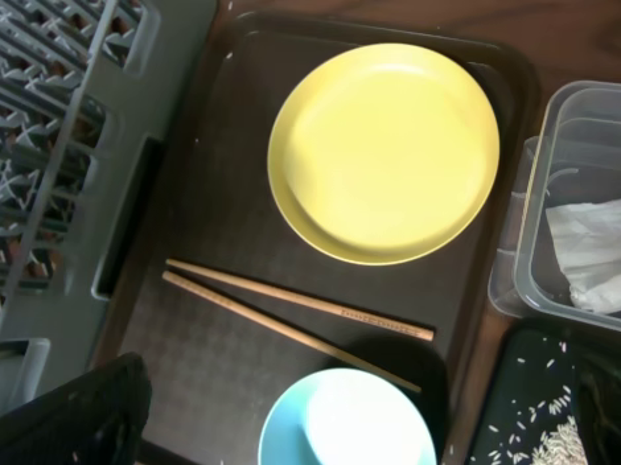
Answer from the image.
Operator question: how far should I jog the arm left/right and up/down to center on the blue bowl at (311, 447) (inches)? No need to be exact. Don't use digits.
one inch to the left / eight inches down
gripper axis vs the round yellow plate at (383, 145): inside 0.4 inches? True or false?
false
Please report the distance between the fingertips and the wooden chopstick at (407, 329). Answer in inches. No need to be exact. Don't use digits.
ten inches
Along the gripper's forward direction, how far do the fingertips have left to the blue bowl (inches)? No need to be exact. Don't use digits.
six inches
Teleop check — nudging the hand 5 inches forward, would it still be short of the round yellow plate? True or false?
true
